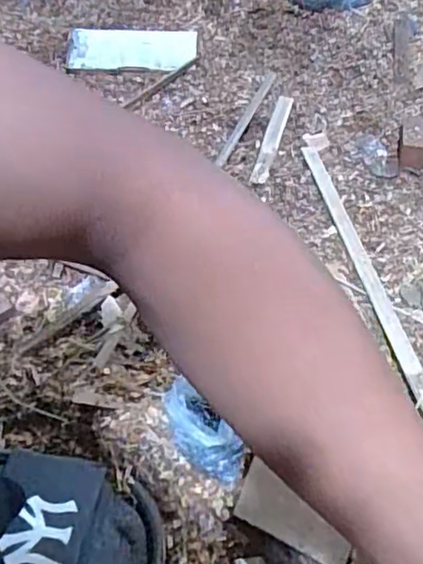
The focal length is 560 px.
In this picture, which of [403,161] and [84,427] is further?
[403,161]

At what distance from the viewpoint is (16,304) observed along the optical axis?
2.140 feet

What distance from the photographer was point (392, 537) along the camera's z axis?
0.233m

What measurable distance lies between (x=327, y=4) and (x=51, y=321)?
63.6 centimetres

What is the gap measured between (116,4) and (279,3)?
0.915 ft

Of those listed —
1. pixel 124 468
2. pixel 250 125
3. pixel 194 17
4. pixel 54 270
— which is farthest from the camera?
pixel 194 17

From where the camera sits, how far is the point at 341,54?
2.717 feet

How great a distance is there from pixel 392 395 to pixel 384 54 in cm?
73.6

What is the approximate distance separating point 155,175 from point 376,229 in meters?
0.504

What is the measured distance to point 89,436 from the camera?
563 millimetres

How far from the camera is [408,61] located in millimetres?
813

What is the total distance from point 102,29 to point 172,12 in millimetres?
116

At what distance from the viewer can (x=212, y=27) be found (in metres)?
0.847

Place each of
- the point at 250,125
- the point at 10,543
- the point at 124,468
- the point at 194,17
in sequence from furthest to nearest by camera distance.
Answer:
the point at 194,17
the point at 250,125
the point at 124,468
the point at 10,543

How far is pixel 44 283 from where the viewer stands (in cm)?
66.9

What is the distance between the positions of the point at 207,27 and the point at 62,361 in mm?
560

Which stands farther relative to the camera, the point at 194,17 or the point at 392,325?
the point at 194,17

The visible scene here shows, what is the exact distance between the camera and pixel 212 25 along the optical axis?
33.33 inches

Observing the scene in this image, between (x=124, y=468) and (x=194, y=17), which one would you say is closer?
(x=124, y=468)

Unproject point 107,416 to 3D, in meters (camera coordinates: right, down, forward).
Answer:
(-0.094, 0.121, 0.546)

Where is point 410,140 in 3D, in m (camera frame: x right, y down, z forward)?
(0.265, -0.188, 0.707)

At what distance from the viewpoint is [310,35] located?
845 millimetres

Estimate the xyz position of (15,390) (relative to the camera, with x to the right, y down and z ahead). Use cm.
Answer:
(-18.6, 10.1, 57.9)
